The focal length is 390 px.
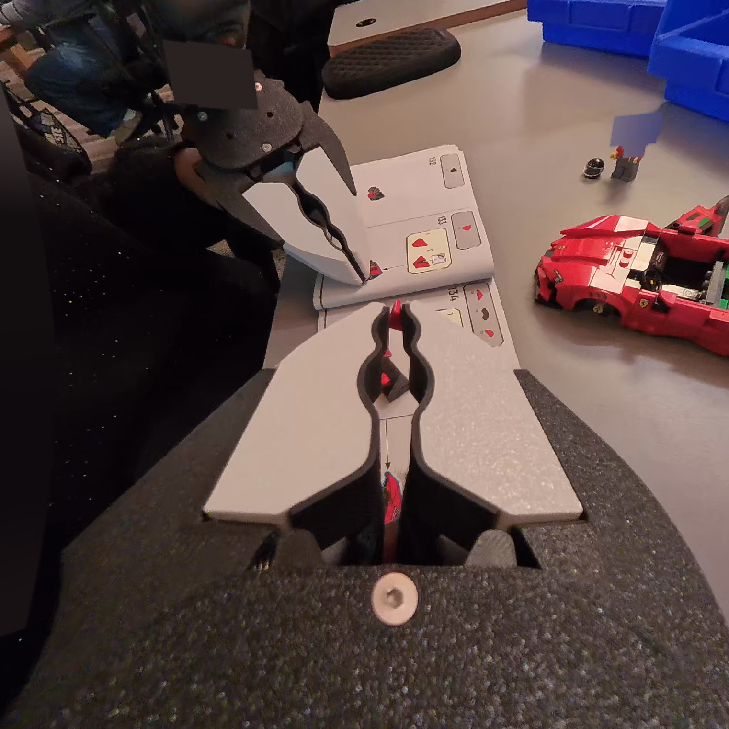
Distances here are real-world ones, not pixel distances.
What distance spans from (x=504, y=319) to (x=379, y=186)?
0.634 feet

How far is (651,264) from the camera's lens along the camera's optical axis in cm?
20.0

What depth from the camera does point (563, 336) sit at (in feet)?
0.714

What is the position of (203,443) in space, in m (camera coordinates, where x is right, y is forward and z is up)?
(-0.030, 0.080, -0.015)

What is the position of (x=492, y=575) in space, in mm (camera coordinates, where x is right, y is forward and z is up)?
(18, 54, -28)

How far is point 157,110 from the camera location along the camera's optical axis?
216.5 cm

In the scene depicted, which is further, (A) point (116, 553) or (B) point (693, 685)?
(A) point (116, 553)

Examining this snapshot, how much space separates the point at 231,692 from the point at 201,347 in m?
0.288

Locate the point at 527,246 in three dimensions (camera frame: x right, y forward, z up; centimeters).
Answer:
(11.9, 26.2, 8.7)

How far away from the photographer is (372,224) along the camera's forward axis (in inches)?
12.45

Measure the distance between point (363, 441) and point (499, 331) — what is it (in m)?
0.179

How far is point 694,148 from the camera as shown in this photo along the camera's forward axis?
266 millimetres

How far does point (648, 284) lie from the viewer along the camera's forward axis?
0.634ft

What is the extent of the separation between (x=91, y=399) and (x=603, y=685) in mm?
281

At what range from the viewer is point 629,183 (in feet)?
0.872

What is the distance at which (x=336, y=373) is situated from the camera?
0.095 m

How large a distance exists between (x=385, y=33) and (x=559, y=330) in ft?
1.916

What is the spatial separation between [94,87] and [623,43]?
2600 millimetres

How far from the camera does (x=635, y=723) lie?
41mm
